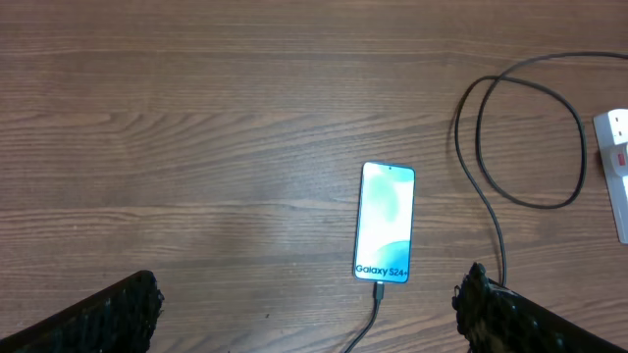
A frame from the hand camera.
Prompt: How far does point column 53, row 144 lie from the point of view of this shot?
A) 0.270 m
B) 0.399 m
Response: B) 0.399 m

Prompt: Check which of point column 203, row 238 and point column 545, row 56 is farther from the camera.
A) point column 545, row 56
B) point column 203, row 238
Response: A) point column 545, row 56

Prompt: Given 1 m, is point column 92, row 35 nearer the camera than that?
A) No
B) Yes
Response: B) Yes

